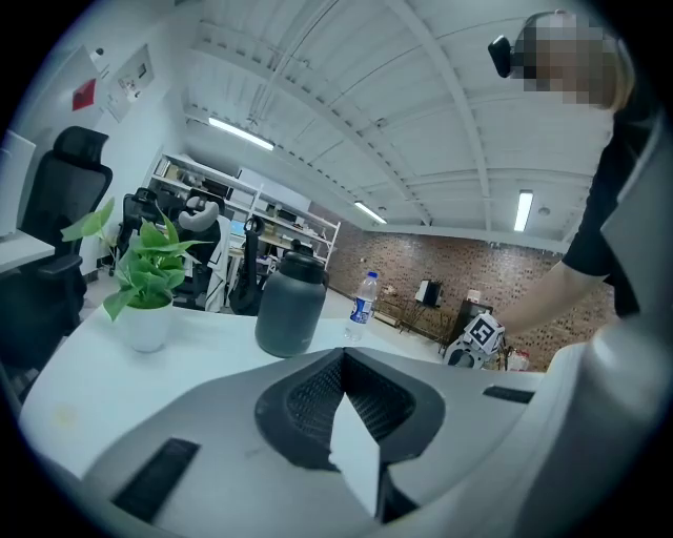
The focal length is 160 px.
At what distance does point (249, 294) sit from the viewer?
116.9cm

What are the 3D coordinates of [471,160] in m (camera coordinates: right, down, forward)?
(1.873, -1.518, 1.591)

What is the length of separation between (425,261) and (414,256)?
1.044ft

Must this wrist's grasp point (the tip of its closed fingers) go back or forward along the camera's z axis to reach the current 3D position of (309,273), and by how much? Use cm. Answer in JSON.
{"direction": "forward", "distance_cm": 21.8}

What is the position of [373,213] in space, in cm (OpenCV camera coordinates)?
(84.2, -130.2, 370.3)

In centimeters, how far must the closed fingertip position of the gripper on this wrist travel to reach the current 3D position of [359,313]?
40.7

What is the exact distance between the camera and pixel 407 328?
3.563 meters

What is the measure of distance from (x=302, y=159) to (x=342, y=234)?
3.314 meters

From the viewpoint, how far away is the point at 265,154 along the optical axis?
2.983m

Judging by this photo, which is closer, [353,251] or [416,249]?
[416,249]

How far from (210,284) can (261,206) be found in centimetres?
380.2

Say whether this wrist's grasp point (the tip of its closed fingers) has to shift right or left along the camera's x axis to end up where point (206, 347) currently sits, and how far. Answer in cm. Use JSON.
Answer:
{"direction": "left", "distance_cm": 25.8}

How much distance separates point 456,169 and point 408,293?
301.5cm

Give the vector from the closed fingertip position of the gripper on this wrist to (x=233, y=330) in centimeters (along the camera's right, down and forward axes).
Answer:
(-25.7, 9.7, 21.1)

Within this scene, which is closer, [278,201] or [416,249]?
[278,201]

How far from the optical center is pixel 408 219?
435.5cm

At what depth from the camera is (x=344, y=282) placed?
5.408m

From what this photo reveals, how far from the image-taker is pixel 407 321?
3727mm

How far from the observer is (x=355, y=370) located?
0.089m

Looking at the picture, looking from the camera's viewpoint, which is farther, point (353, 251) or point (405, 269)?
point (353, 251)

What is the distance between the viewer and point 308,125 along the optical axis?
2.016 m

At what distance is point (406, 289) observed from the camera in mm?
4002

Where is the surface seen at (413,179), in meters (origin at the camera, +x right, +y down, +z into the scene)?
(1.398, -1.655, 2.591)

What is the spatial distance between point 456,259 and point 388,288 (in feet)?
6.327

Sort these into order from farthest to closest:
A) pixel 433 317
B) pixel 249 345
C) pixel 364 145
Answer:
pixel 433 317 > pixel 364 145 > pixel 249 345

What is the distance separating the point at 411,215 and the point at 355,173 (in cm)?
202.1

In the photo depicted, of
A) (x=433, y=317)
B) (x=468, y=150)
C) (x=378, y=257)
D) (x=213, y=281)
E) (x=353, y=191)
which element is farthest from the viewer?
(x=378, y=257)
